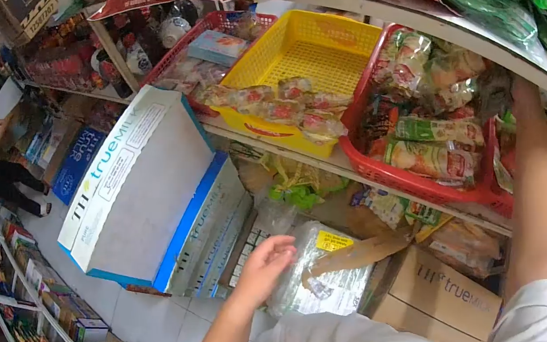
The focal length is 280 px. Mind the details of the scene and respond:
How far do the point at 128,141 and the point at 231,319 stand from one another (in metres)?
0.388

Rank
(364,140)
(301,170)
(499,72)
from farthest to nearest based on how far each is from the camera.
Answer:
(301,170) > (364,140) > (499,72)

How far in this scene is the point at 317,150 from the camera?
553mm

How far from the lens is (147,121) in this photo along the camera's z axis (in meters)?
0.513

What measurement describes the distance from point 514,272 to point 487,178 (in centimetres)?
22.9

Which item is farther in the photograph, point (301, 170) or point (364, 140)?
point (301, 170)

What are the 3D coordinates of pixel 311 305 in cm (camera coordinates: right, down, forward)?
(8.6, 34.2, 63.8)

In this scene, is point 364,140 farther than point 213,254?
No

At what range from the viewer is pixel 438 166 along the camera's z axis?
15.71 inches

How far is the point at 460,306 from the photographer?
0.594 m

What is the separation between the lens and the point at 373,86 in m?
0.534

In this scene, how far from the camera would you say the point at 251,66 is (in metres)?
0.659

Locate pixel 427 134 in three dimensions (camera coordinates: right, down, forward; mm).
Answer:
(267, -70, 426)

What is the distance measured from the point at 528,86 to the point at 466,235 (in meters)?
0.618

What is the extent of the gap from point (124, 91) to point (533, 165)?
3.264ft

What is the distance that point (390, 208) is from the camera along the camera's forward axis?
79.2 centimetres

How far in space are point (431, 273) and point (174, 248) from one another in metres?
0.716

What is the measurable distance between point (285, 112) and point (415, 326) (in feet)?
2.093

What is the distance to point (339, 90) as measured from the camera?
64.4 cm

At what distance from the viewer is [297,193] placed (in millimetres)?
808

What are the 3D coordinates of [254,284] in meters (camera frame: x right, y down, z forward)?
(-0.033, 0.162, 0.373)

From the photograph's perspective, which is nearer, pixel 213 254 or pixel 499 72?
pixel 499 72

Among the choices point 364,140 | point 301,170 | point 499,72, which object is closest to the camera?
point 499,72
